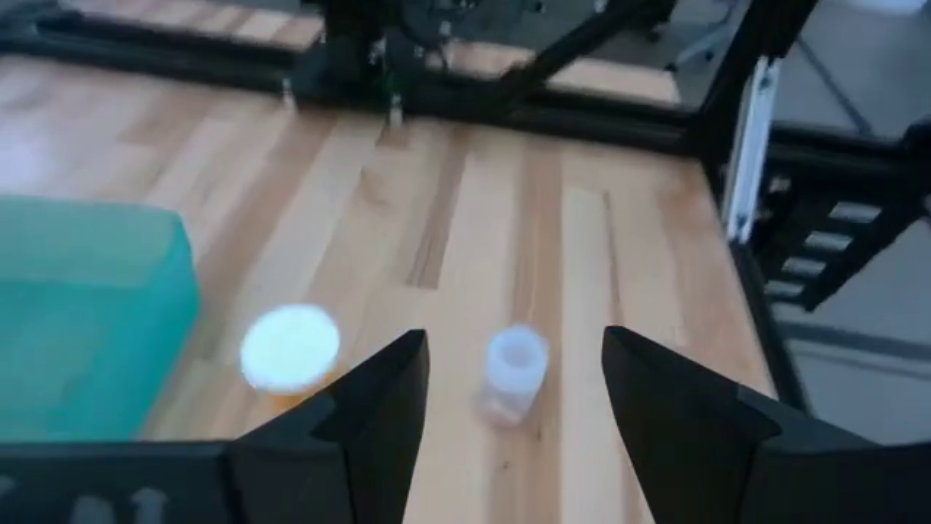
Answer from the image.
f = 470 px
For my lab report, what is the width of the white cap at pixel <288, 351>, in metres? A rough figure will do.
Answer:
About 0.04 m.
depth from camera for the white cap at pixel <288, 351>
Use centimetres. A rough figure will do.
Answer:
About 22 cm.
